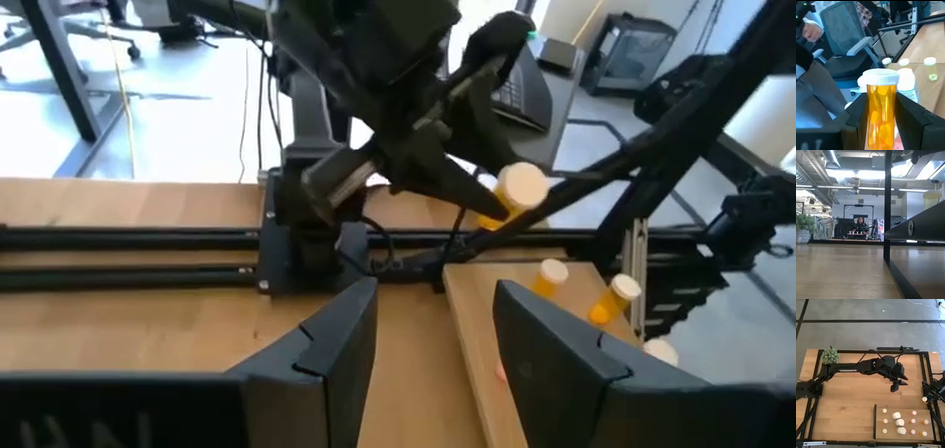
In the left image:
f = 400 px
The gripper must shift which way to line up with the orange bottle seen at x=517, y=190, left or right?
right
how far forward must the claw go to be level with the orange bottle seen at x=517, y=190
roughly 5.4 inches
